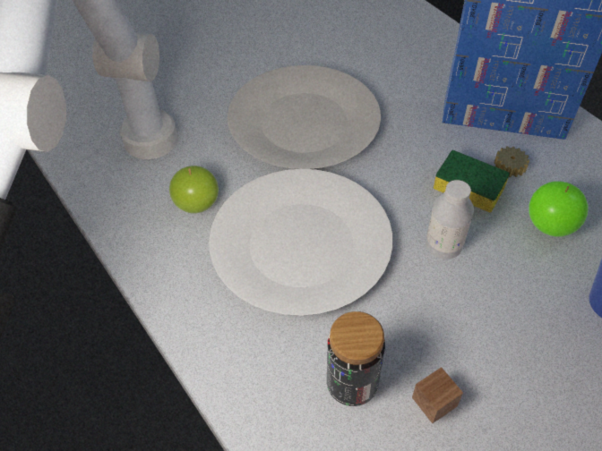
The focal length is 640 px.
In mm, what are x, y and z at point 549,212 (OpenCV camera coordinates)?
(326, -17, 822)

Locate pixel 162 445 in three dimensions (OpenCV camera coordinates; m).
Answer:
(-0.330, 0.526, 1.552)

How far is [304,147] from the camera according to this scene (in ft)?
3.205

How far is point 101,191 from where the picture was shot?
0.934 metres

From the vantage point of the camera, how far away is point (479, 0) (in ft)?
2.736

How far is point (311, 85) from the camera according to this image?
105.9 centimetres

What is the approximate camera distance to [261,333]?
78.6 centimetres

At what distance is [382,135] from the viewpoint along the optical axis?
0.995 metres

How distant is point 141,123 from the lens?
3.062ft

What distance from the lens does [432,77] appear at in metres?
1.081

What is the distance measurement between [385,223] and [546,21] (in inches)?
13.53

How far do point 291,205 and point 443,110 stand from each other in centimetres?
30.7

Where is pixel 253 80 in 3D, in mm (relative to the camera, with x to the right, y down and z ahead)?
(-76, -236, 1050)

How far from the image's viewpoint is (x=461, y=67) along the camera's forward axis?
0.921 m

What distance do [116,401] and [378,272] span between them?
105.5cm

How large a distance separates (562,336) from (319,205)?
1.193 ft

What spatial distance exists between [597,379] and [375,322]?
0.294 m
